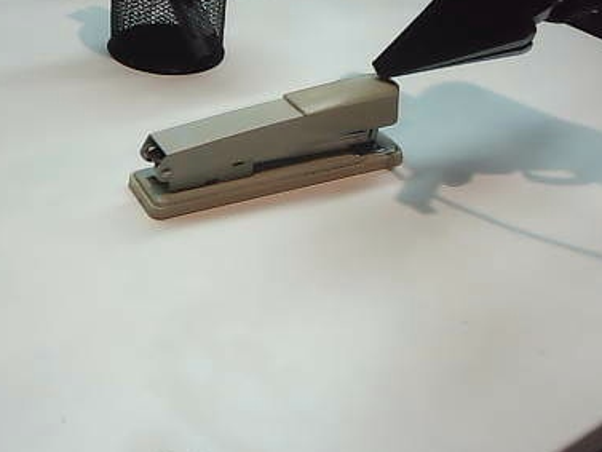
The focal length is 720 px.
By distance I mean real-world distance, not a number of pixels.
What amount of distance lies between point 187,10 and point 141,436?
30.1 centimetres

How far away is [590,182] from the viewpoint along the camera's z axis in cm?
43.5

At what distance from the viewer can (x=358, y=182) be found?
1.318 ft

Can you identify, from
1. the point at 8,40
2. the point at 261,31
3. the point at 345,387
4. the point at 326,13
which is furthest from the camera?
the point at 326,13

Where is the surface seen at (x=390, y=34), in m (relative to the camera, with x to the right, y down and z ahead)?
(0.073, -0.156, 0.591)

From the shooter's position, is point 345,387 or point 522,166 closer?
point 345,387

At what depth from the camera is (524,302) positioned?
1.112 feet

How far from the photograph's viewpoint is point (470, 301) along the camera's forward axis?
33.5 centimetres

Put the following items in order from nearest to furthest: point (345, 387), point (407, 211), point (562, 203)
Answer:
point (345, 387), point (407, 211), point (562, 203)

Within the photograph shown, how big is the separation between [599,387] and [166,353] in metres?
0.173

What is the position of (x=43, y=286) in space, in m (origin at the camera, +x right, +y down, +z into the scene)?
(-0.109, 0.026, 0.301)

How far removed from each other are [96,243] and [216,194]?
66 millimetres

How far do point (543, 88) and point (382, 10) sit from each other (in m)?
0.169

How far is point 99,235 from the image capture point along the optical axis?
1.096 feet

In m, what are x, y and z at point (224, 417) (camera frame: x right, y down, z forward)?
(-0.028, 0.069, 0.263)

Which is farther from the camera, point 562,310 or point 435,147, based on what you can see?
point 435,147

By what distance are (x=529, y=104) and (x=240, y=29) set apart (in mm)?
221

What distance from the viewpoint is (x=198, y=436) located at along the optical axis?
0.255 m

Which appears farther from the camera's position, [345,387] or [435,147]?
[435,147]

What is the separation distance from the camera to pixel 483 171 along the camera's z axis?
430 millimetres

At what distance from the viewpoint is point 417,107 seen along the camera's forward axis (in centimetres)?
48.6

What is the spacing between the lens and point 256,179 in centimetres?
37.4

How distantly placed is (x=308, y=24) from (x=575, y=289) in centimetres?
32.7
